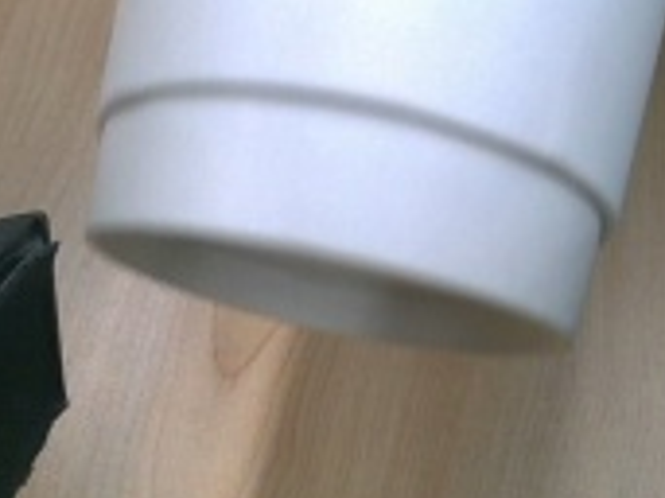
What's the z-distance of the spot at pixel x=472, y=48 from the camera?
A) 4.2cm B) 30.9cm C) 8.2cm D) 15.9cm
C) 8.2cm

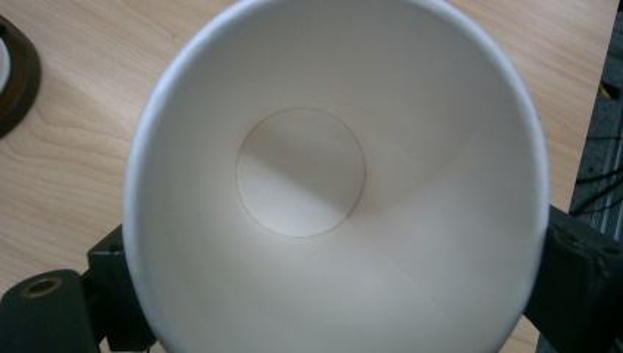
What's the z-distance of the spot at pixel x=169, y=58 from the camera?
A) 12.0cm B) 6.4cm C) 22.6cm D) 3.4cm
C) 22.6cm

